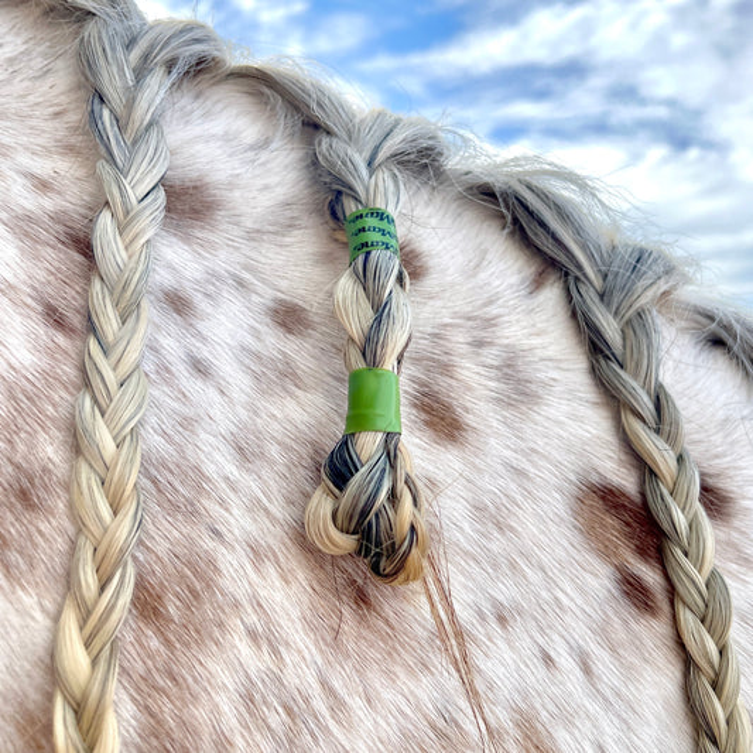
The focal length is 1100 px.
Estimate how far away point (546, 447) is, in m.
0.45
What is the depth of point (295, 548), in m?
0.39
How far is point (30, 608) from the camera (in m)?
0.35
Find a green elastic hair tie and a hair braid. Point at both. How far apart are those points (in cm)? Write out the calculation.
Green elastic hair tie: pixel (373, 401), depth ≈ 39.5 cm
Hair braid: pixel (643, 410), depth ≈ 45.7 cm
Gap in the image plane ≈ 11.3 cm
Depth gap = 45.7 - 39.5 = 6.2 cm
Distance = √(gap in the image plane² + depth gap²) = √(11.3² + 6.2²) = 12.9 cm
